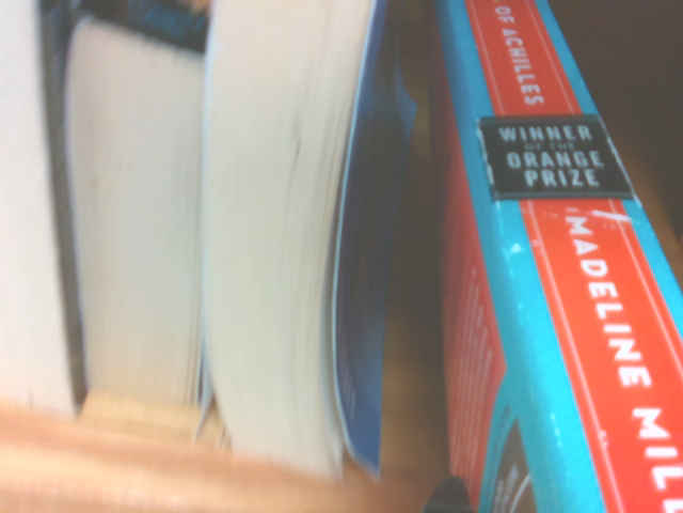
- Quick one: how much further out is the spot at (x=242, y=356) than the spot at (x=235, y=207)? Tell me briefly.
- 0.022 m farther.
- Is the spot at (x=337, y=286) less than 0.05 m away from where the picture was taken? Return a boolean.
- False
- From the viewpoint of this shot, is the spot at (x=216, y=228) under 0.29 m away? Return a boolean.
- True
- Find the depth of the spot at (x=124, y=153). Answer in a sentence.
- Its depth is about 0.117 m.
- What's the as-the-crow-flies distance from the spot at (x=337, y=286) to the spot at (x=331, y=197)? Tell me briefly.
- Roughly 0.022 m in a straight line.
